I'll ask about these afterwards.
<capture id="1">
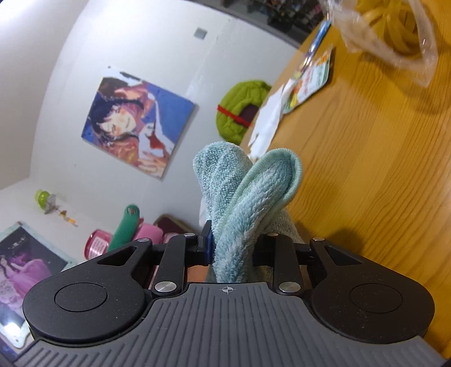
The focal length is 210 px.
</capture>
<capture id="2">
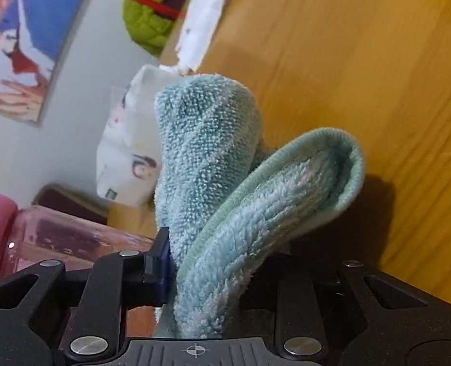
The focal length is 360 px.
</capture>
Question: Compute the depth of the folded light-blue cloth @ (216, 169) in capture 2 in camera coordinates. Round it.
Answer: 10 centimetres

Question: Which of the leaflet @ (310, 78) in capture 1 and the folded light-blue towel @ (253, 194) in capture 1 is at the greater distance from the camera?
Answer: the leaflet

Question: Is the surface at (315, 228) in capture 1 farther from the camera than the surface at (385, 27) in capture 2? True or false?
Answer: true

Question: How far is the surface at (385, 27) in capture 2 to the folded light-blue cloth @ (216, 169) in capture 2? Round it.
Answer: 12 centimetres

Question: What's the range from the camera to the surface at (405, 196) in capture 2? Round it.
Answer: 12 centimetres

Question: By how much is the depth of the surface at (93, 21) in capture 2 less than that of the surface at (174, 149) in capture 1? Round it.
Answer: 24 centimetres

